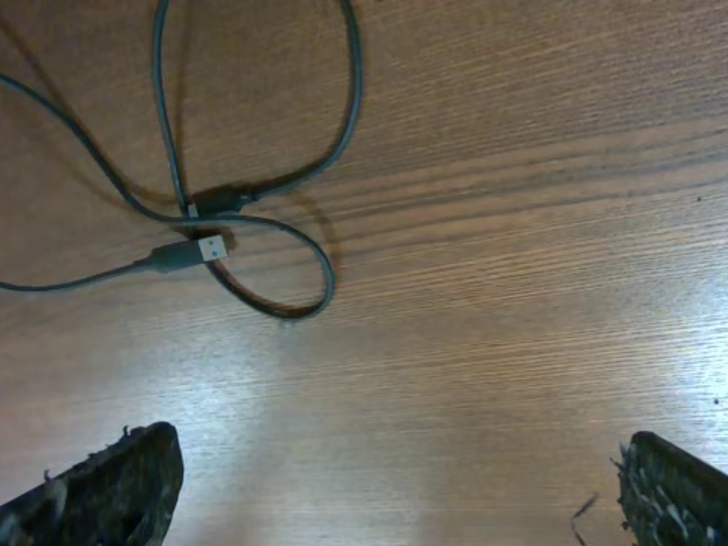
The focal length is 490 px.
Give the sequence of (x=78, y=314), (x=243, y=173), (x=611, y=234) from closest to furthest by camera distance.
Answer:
1. (x=611, y=234)
2. (x=243, y=173)
3. (x=78, y=314)

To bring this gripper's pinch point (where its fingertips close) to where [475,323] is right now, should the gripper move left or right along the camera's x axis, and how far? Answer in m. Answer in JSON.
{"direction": "right", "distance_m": 0.050}

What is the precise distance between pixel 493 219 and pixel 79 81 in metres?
0.224

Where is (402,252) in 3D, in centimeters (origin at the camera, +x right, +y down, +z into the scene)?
(2.0, -1.0, 24.8)

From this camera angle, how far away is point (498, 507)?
0.290m

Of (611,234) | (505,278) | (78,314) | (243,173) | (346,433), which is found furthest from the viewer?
(78,314)

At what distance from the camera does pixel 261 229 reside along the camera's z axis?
267 mm

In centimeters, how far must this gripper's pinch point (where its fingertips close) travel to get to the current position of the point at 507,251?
15.8

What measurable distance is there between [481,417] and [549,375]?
0.153 feet

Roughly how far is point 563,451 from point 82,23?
33.4 centimetres

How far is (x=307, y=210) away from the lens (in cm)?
25.5

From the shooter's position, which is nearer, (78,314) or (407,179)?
(407,179)

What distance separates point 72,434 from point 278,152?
0.273 metres

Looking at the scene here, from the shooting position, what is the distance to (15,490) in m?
0.417

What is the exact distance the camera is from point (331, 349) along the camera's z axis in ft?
0.924

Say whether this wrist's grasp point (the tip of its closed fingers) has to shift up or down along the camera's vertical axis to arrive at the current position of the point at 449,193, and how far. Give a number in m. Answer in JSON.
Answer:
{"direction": "up", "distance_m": 0.072}

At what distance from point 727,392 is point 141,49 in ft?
1.094

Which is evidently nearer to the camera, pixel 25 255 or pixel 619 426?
pixel 619 426

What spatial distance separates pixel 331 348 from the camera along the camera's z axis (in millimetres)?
281

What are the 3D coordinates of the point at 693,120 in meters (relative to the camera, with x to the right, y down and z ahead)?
(0.136, -0.063, 0.191)

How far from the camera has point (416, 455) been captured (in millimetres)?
293

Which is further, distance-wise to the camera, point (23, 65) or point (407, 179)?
point (23, 65)

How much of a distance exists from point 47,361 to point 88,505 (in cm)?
33.1

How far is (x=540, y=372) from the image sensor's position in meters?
0.250

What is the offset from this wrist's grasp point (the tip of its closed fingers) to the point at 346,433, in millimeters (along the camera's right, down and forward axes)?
(-18, 63, 207)

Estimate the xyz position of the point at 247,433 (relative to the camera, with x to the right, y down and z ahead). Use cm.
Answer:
(-7.4, 10.3, 32.4)

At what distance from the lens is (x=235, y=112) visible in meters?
0.248
